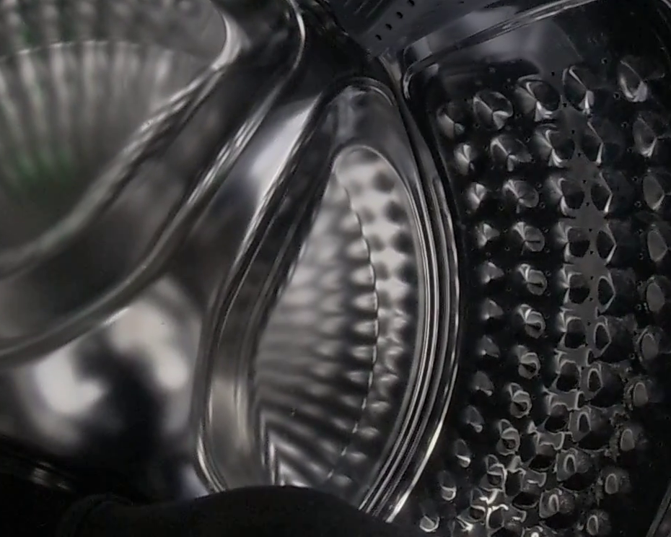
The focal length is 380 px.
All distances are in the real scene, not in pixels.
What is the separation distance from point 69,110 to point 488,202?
0.841ft

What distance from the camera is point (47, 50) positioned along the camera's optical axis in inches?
5.96

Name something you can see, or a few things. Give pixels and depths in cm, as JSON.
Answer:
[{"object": "drum", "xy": [6, 163], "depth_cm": 13.0}]

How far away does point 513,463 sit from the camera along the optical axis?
23.5 cm

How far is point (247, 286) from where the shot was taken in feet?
0.591

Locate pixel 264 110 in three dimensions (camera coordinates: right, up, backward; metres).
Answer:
(-0.035, 0.088, -0.203)

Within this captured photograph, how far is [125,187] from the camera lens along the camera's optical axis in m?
0.150

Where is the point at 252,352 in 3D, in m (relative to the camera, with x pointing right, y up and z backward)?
(-0.042, -0.043, -0.187)

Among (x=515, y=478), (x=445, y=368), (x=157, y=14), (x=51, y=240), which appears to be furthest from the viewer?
(x=445, y=368)

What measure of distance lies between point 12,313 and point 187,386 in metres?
0.085

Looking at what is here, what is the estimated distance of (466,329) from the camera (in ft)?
0.953

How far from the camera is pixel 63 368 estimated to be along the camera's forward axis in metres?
0.122

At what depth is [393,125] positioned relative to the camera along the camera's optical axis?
0.875ft

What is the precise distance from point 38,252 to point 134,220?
4.4cm

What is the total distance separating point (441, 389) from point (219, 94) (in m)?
0.256

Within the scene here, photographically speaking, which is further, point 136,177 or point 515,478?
point 515,478

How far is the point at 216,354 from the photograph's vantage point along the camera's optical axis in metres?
0.166

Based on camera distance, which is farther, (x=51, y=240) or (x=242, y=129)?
(x=242, y=129)
